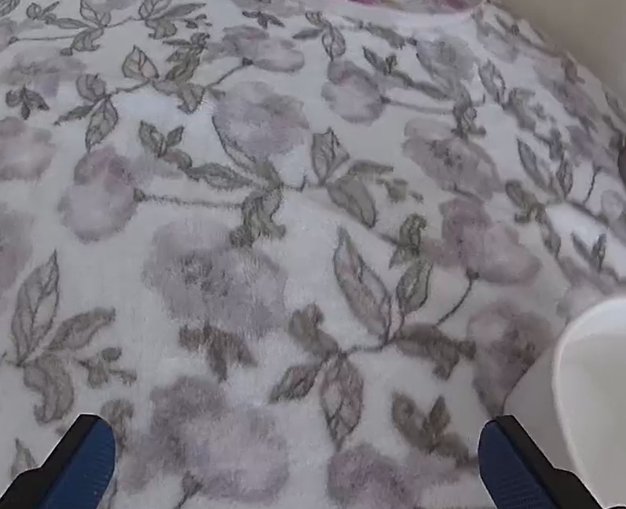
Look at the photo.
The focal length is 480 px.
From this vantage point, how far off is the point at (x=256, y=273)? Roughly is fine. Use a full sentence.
The depth at the point at (x=256, y=273) is 24 centimeters.
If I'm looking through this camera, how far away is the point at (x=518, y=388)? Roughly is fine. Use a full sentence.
Measured from the camera, the point at (x=518, y=388) is 22 centimeters away.
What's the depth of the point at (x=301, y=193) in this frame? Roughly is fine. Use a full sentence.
The depth at the point at (x=301, y=193) is 27 centimeters.
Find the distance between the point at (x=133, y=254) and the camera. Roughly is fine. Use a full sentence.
From the viewpoint of this photo, the point at (x=133, y=254) is 23 centimeters away.
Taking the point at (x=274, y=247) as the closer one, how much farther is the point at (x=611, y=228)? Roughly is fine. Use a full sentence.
From the viewpoint, the point at (x=611, y=228) is farther than the point at (x=274, y=247) by approximately 7 centimeters.
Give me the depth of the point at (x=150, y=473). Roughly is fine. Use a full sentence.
The picture puts the point at (x=150, y=473) at a depth of 18 centimeters.
